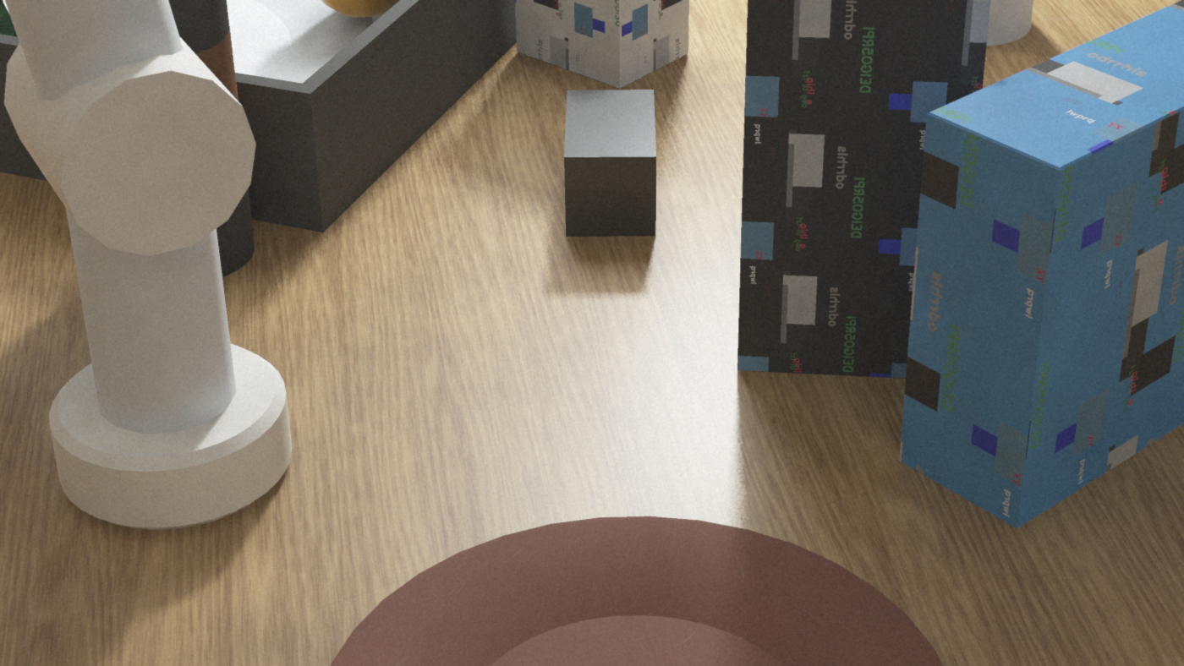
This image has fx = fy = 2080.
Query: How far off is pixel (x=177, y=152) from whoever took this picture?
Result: Close to 74.5 cm.
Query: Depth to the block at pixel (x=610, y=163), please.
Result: 99.3 cm.
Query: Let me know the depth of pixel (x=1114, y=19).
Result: 122.9 cm or so.
